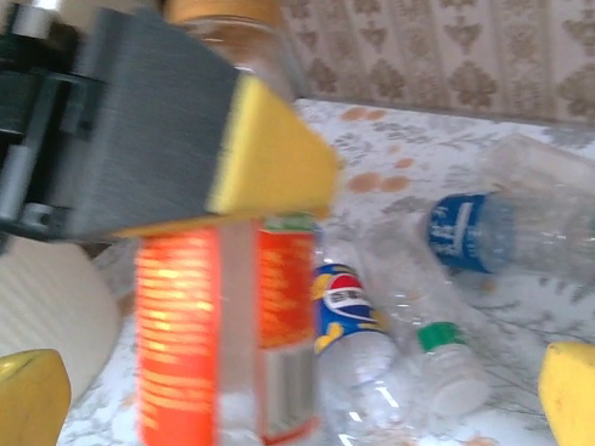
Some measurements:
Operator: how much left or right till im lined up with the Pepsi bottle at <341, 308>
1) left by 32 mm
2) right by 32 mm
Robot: 2
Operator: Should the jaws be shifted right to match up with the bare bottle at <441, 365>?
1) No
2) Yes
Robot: 2
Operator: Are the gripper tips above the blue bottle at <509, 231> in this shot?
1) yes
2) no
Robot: 2
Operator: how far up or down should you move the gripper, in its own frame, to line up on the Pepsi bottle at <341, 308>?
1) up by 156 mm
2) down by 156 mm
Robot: 2
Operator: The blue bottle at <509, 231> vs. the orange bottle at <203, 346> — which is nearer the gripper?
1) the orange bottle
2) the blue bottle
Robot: 1
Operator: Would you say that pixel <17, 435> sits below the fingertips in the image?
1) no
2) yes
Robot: 2
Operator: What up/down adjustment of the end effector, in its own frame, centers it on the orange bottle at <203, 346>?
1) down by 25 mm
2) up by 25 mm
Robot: 1
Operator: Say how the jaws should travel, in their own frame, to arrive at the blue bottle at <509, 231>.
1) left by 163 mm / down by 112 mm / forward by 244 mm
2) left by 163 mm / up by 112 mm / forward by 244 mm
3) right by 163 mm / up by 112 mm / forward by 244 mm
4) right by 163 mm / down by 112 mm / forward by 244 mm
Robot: 4
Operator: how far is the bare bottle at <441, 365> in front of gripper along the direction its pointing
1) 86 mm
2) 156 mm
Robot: 2
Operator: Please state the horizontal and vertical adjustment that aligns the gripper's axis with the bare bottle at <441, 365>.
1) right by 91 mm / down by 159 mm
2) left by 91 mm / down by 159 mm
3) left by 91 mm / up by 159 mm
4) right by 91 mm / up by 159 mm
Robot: 1
